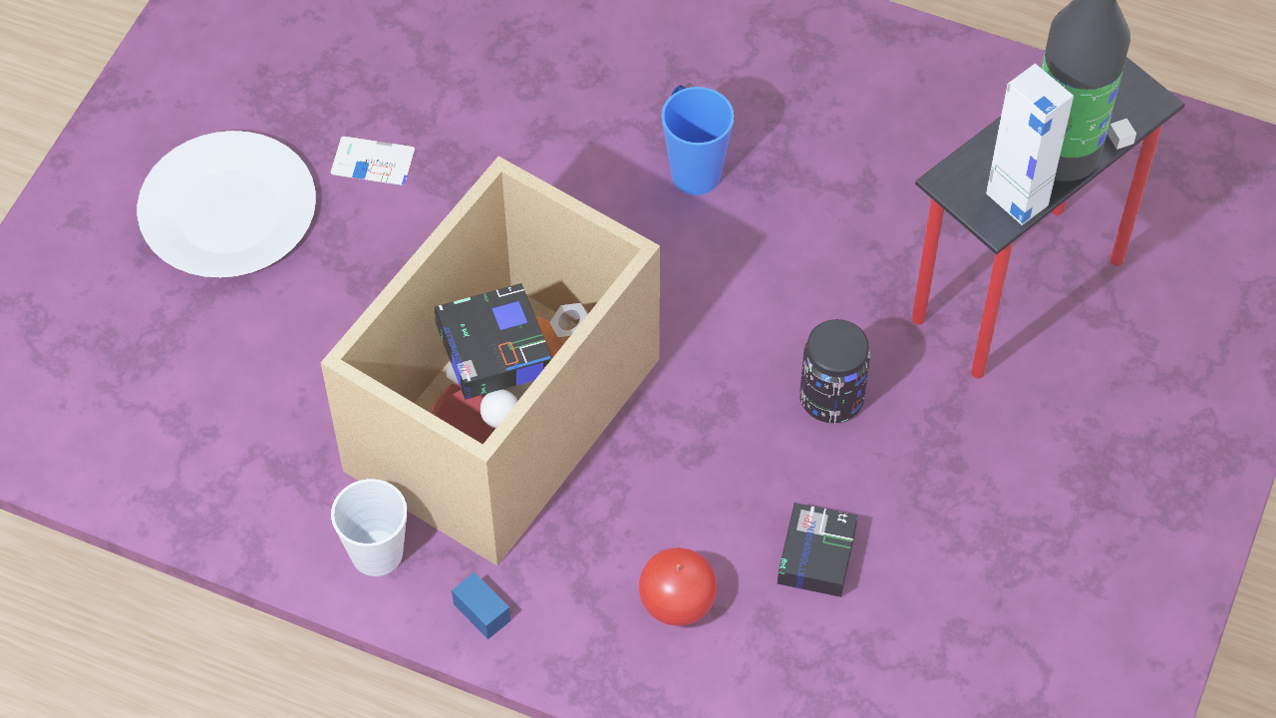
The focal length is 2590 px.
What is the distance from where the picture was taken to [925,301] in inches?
109.37

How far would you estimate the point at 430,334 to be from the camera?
270.6 centimetres

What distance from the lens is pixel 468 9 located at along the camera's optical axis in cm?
304.7

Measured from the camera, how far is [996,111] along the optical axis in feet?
9.733

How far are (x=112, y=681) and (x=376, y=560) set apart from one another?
78.4 cm

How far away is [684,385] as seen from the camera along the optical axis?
2.777m

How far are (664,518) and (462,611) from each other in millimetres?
234

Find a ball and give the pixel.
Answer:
[496,406]

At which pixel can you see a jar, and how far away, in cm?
(834,371), 266.1 cm

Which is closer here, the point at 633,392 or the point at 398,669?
the point at 633,392

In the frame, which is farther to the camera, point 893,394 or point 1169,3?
point 1169,3

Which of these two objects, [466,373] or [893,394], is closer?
[466,373]

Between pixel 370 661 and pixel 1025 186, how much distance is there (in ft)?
3.891

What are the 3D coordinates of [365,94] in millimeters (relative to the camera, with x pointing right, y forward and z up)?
(-314, 2982, 305)

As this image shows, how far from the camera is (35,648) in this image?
328.6 centimetres

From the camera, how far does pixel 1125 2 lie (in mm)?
3827

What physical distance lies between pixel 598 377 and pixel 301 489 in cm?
34.1

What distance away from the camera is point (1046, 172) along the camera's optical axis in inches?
98.32

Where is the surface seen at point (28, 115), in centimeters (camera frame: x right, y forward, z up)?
(-87.8, 372.5, 35.1)
